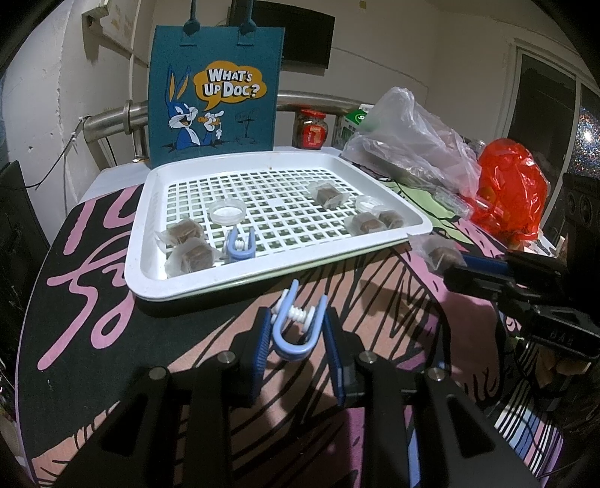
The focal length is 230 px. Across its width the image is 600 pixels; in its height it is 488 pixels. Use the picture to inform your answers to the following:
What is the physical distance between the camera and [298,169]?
1.235 feet

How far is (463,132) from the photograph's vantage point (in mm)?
1637

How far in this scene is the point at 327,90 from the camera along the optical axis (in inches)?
58.30

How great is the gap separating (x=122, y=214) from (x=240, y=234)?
0.18 metres

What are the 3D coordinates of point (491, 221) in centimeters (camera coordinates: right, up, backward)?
(38.4, 6.3, -33.2)

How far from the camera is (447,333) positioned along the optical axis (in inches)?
6.59

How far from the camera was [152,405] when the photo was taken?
0.05 m

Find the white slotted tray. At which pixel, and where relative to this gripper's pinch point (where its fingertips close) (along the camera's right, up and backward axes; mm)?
[150, 240], offset (-132, 46, -47)

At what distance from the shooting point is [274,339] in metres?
0.10

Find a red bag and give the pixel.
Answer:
[510,184]

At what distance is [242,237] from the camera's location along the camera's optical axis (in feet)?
0.70

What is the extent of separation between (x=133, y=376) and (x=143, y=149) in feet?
1.66

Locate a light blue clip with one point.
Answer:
[296,323]

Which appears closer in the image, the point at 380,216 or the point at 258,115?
the point at 380,216

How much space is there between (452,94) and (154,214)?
2756 millimetres

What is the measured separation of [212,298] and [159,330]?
0.05 metres

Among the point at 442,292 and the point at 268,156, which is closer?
the point at 442,292

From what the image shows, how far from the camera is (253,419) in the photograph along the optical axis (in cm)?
10.8

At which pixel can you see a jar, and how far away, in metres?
(311, 130), 0.508 metres

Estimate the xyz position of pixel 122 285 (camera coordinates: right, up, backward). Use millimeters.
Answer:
(-157, -29, -162)
